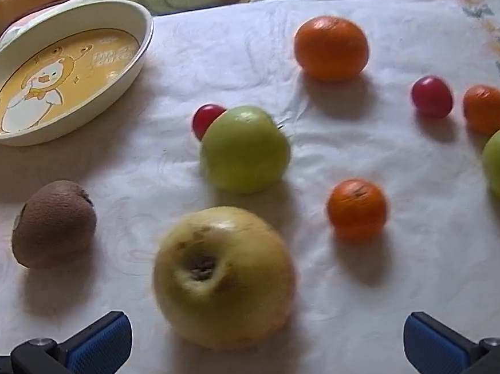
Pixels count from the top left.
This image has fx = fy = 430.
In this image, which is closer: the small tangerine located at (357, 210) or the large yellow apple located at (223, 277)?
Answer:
the large yellow apple
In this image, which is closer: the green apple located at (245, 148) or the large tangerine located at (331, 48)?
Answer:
the green apple
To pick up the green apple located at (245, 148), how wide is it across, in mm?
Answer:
51 mm
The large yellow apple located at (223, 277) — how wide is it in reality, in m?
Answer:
0.066 m
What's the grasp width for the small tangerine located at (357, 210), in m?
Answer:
0.034 m
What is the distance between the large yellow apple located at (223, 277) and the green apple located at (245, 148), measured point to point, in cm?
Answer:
8.6 cm
